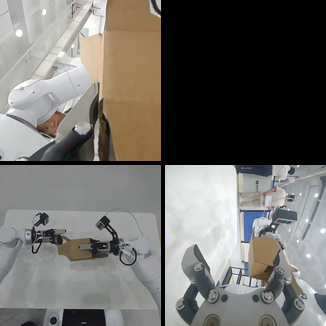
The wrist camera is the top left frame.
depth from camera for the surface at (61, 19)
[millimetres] Somewhere near 6531 mm.
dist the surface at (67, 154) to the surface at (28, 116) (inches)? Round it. Roughly 18 in in a straight line.
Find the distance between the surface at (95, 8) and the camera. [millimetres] Depth: 6174 mm.
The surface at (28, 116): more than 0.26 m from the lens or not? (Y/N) Y
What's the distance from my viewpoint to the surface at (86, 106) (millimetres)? The surface at (86, 106) sits about 102 mm away.
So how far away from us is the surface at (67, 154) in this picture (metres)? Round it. That's 0.08 m.
